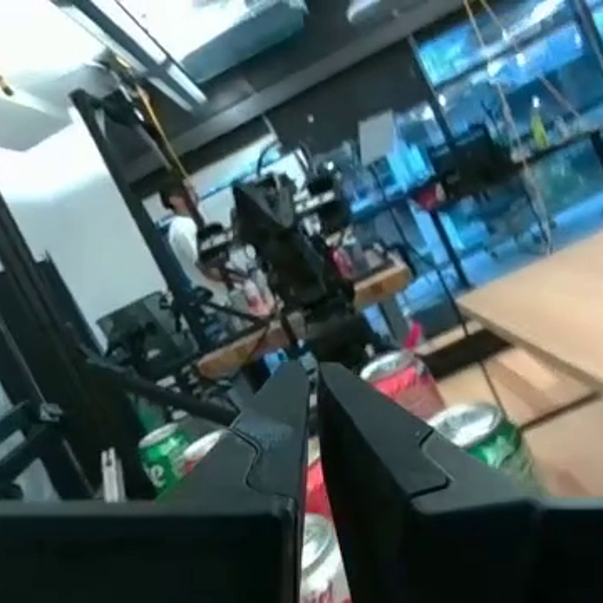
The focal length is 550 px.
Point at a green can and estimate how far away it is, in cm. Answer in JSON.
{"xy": [163, 444], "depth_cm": 67.4}
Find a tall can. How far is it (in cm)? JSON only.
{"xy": [397, 374], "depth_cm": 48.6}
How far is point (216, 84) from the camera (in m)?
4.27
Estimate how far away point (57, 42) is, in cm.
331.1
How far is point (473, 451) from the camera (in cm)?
30.8
